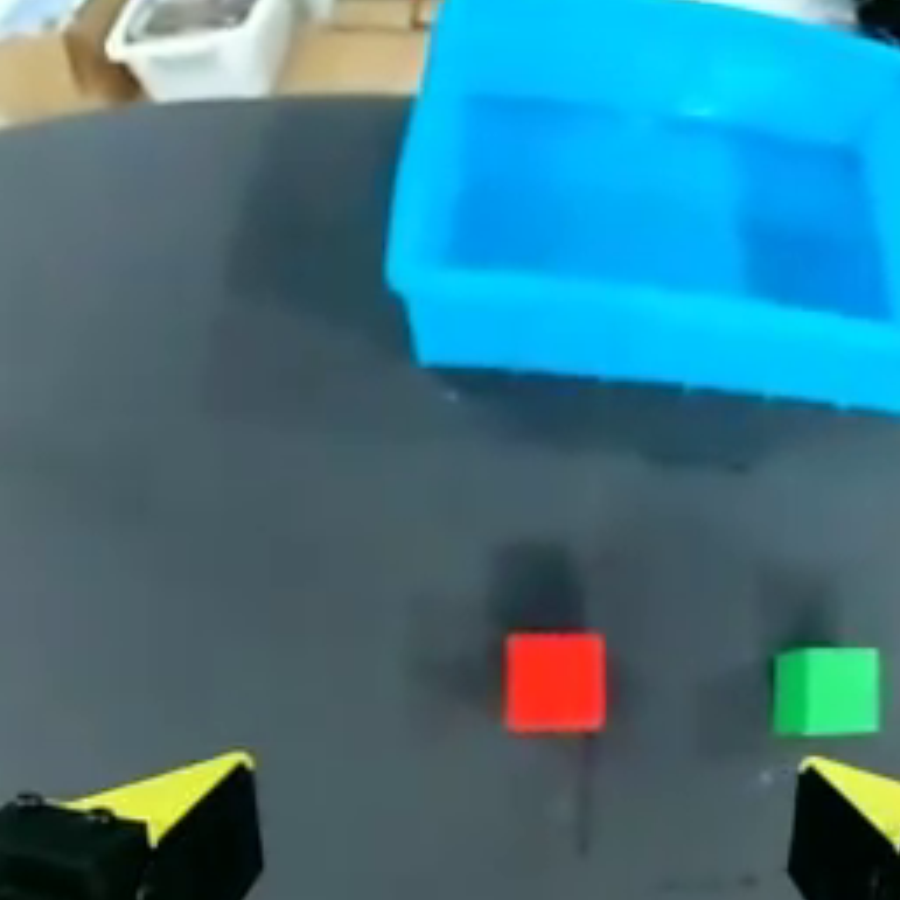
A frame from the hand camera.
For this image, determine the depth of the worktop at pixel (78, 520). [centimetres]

25.8 centimetres

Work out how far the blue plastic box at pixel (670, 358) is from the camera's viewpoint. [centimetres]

26.7 centimetres

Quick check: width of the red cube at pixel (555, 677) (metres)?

0.033 metres

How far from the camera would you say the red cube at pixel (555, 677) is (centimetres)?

23.1 centimetres

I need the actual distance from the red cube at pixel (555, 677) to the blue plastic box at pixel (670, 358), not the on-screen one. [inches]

4.8 inches

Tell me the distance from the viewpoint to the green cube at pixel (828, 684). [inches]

9.3 inches

